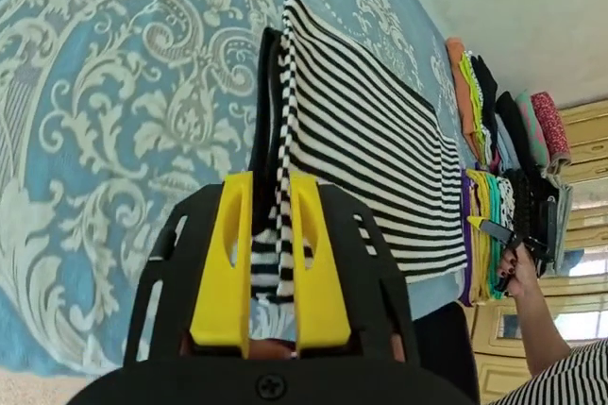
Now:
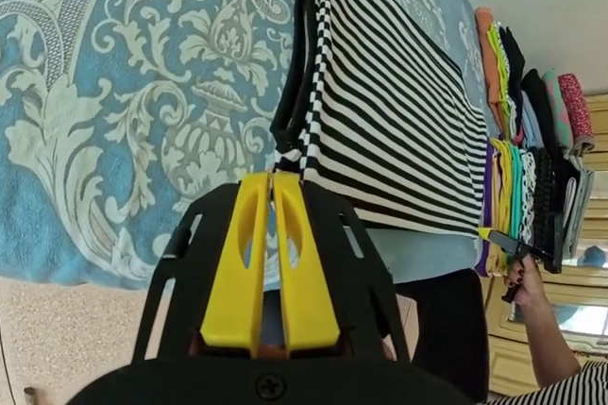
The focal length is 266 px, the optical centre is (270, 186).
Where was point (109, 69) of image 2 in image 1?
[59, 169]
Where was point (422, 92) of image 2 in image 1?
[395, 144]
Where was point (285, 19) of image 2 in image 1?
[249, 89]
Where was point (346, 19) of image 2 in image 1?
[313, 76]
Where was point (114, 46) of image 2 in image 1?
[63, 143]
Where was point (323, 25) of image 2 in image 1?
[288, 91]
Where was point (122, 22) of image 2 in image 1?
[70, 113]
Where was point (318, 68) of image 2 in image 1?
[284, 141]
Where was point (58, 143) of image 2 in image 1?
[15, 253]
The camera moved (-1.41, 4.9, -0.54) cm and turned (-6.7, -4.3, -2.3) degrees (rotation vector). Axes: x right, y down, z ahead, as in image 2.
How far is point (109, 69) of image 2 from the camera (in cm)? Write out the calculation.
In image 1: (59, 169)
Lens distortion: too large to triangulate
Depth by eye ≈ 15.6 cm
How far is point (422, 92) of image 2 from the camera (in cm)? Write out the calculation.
In image 1: (395, 144)
Lens distortion: too large to triangulate
Depth by eye ≈ 37.1 cm
